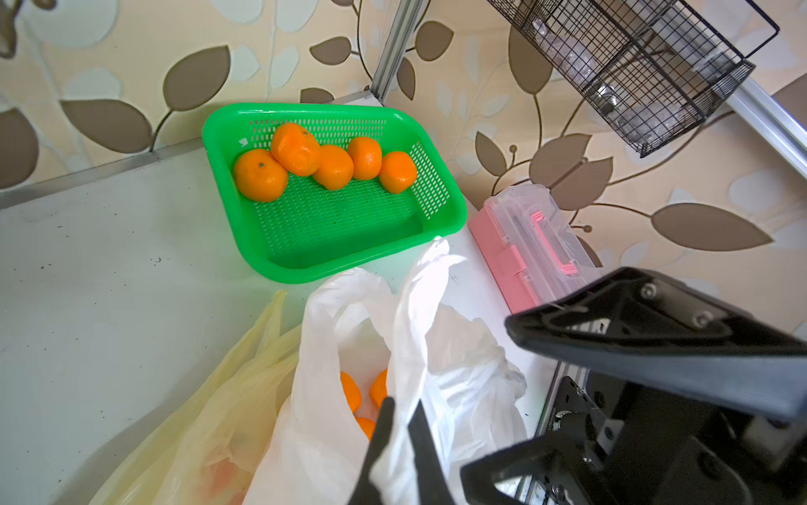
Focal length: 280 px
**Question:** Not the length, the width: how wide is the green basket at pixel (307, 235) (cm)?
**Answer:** 26.1

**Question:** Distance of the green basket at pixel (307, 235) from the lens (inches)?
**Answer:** 18.0

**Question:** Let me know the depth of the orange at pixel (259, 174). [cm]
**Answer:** 41.1

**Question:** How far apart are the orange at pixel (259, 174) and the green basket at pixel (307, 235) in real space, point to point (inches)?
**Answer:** 4.3

